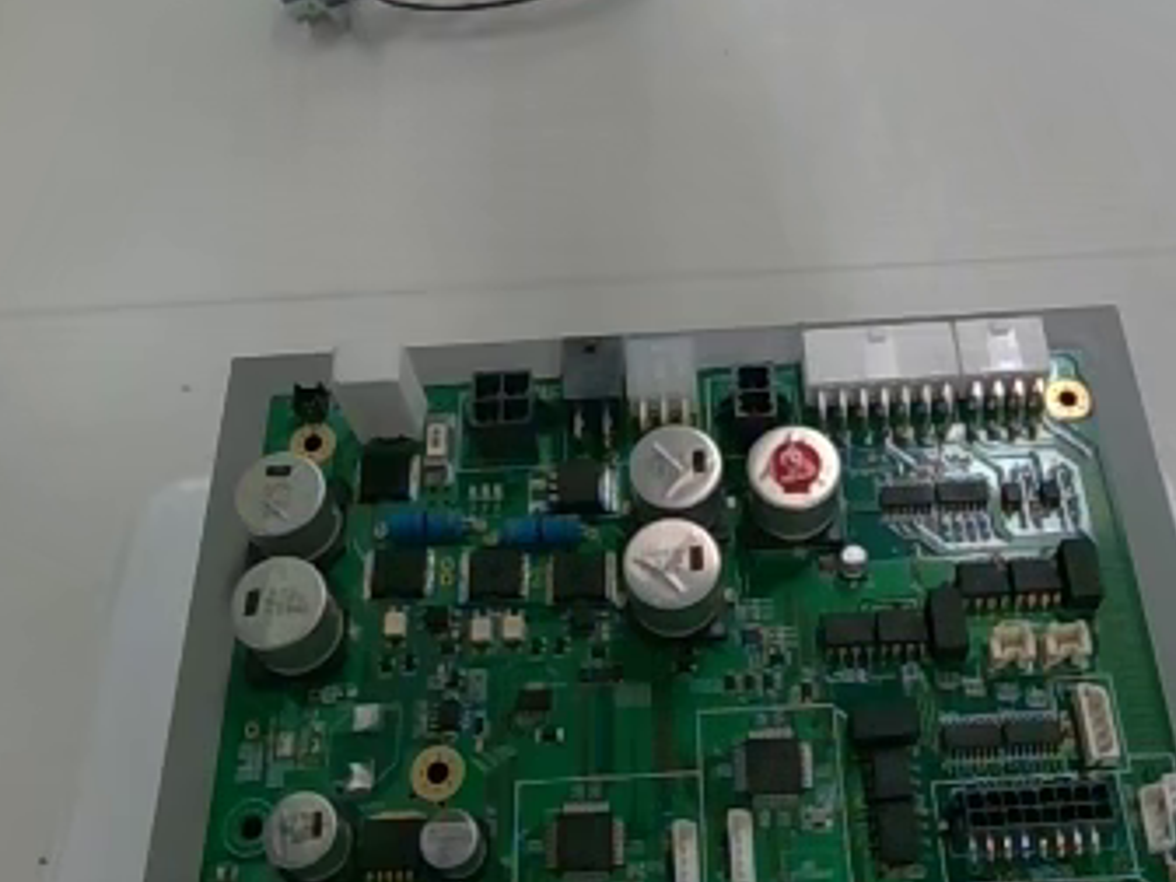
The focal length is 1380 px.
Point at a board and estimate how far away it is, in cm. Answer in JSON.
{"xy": [901, 754], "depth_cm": 24.5}
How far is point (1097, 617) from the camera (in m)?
0.260
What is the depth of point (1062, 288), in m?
0.476
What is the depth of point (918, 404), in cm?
28.4
